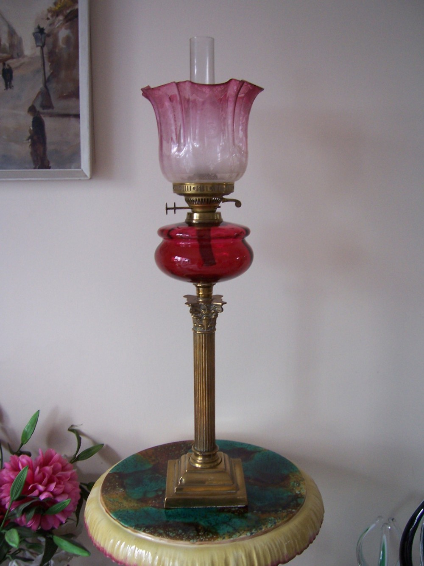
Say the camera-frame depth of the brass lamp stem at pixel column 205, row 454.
roughly 116 centimetres
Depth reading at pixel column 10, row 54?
roughly 126 centimetres
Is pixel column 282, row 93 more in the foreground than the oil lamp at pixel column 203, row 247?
no
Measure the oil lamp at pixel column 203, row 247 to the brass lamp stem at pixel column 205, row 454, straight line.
roughly 35 centimetres
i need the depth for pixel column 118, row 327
roughly 136 centimetres
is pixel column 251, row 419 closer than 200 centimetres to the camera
yes
